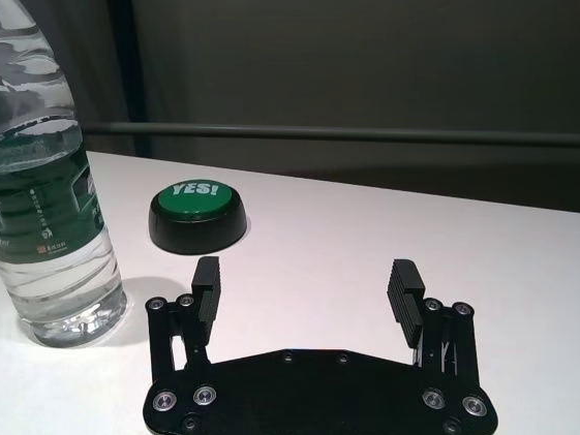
Please report the distance between the lens and the point at (98, 372). Tell me briefly. Estimated at 0.237 m.
Okay, how far behind the point at (163, 308) does the point at (350, 339) sit? Answer in a sentence. Depth difference is 0.124 m.
Say the depth of the point at (40, 14). Answer in a sentence. That's 0.670 m.
Please tell me the depth of the point at (329, 75) as seen from the camera. Answer in a sentence. The camera is 0.833 m from the point at (329, 75).
the depth at the point at (458, 90)? Answer in a sentence. The depth is 0.810 m.
